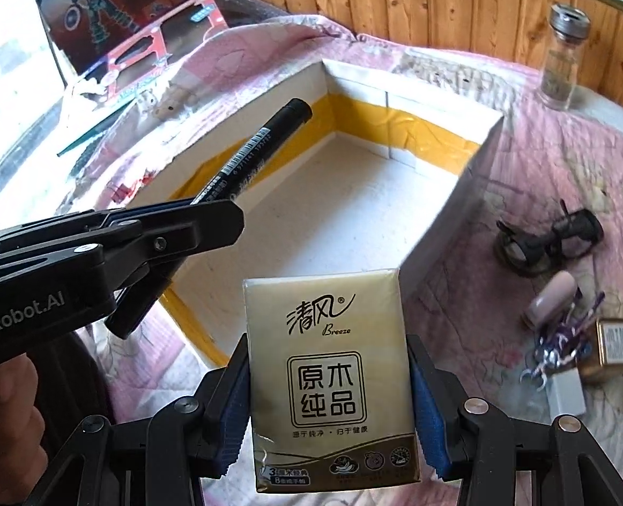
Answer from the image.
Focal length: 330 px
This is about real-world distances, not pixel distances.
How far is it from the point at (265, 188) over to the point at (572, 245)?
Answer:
~0.340 m
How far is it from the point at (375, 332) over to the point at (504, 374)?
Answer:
~0.204 m
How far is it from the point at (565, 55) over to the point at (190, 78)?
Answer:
~0.638 m
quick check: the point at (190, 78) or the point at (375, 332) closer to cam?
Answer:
the point at (375, 332)
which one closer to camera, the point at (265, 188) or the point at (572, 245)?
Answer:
the point at (572, 245)
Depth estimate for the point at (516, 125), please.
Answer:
~0.377 m
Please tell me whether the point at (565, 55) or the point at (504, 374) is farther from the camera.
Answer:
the point at (565, 55)
